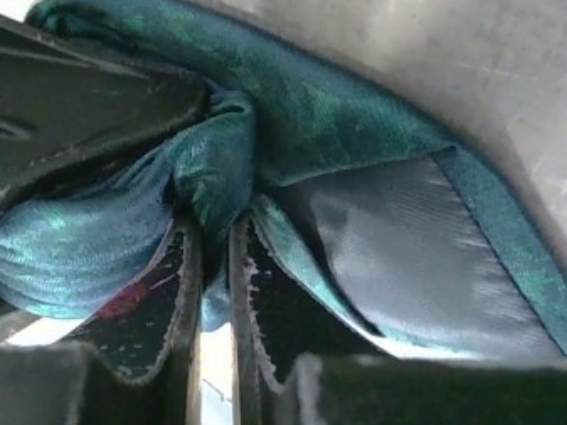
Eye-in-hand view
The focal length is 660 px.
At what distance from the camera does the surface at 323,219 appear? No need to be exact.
Maybe 6 inches.
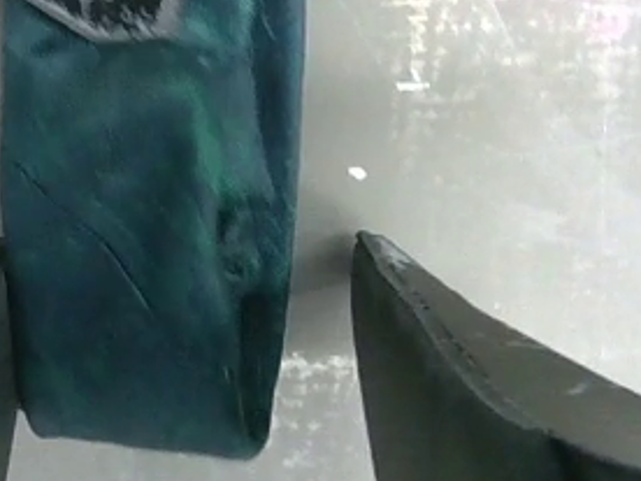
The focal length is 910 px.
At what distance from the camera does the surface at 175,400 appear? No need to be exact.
Maybe 5 inches.
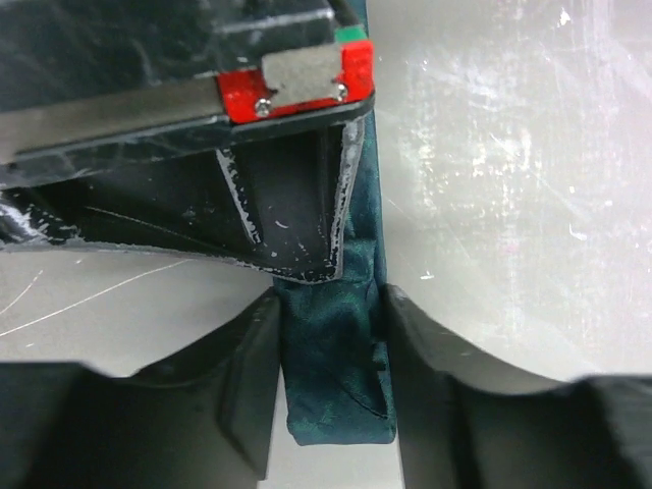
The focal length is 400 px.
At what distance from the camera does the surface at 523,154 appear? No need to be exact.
Maybe 5 inches.
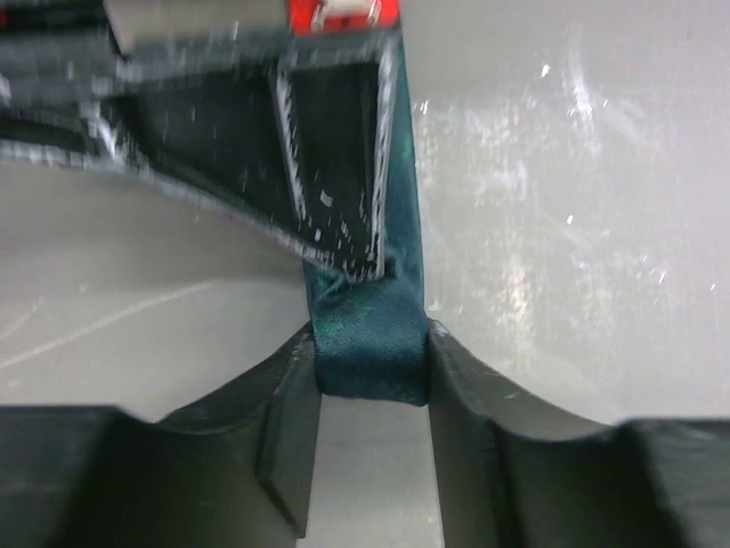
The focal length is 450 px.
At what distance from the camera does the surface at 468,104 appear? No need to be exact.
Maybe 6 inches.
